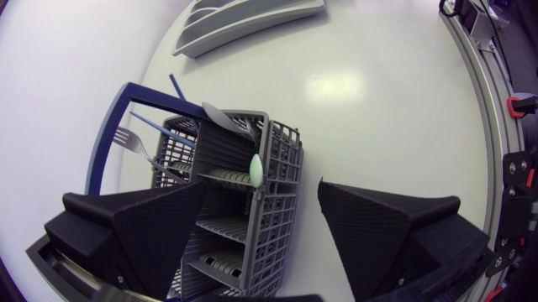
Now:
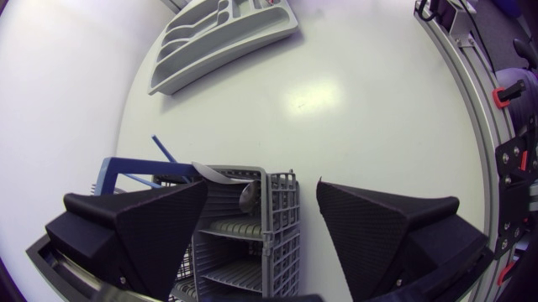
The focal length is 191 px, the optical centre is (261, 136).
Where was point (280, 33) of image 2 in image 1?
[306, 10]
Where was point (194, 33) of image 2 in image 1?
[223, 4]
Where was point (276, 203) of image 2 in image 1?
[275, 152]
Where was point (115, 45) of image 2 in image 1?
[144, 10]
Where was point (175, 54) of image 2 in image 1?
[202, 20]
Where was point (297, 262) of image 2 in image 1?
[288, 225]
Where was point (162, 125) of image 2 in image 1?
[182, 85]
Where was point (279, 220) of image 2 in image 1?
[276, 169]
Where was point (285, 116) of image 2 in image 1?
[300, 85]
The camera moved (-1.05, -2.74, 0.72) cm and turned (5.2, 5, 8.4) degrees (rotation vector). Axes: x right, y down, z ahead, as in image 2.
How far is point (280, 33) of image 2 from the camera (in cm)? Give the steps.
Match in image 1: (306, 10)
Lens distortion: too large to triangulate
Depth by eye ≈ 29.2 cm
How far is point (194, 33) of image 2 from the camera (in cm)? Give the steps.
Match in image 1: (223, 4)
Lens distortion: too large to triangulate
Depth by eye ≈ 46.3 cm
